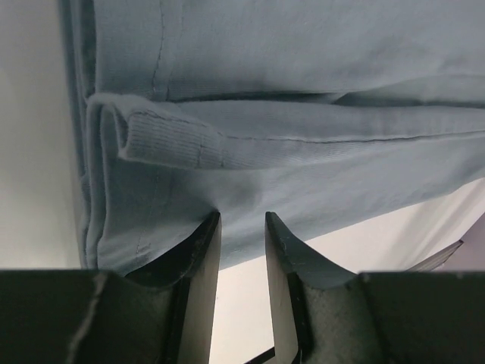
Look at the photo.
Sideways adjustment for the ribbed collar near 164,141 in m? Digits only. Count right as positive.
-0.024
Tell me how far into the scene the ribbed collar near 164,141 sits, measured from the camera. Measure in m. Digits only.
0.093
